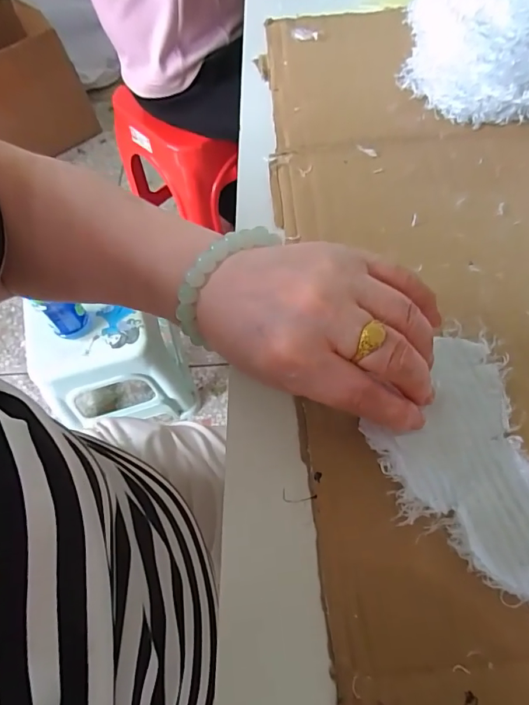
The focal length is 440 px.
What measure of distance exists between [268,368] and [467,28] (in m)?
0.317

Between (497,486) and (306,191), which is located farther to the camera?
(306,191)

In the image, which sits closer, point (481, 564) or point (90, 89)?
point (481, 564)

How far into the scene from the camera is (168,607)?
10.23 inches

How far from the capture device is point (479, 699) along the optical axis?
17.2 cm

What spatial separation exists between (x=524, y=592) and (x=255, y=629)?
242 millimetres

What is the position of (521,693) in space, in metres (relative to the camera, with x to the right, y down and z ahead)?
(0.110, 0.146, 0.172)

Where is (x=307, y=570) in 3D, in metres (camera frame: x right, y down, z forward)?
(0.038, 0.193, 0.376)

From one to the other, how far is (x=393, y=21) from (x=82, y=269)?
392 millimetres

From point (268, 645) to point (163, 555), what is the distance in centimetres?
14.5

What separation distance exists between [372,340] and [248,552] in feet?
0.932

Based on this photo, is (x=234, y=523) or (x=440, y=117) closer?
(x=440, y=117)

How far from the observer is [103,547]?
0.183 m

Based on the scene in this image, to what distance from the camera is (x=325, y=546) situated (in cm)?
21.1

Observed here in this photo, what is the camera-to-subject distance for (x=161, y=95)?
2.866ft

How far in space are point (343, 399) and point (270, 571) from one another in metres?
0.258

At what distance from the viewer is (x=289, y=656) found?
334 mm

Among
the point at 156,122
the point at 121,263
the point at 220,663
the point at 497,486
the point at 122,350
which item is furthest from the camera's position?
the point at 156,122

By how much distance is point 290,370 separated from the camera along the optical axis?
0.187 metres

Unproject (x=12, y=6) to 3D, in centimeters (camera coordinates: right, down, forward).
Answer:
(-81.0, -111.8, 159.5)

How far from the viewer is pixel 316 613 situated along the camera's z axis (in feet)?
1.164

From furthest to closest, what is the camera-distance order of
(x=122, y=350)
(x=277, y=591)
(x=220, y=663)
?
(x=122, y=350) → (x=277, y=591) → (x=220, y=663)

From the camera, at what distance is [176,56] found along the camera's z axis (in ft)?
2.647
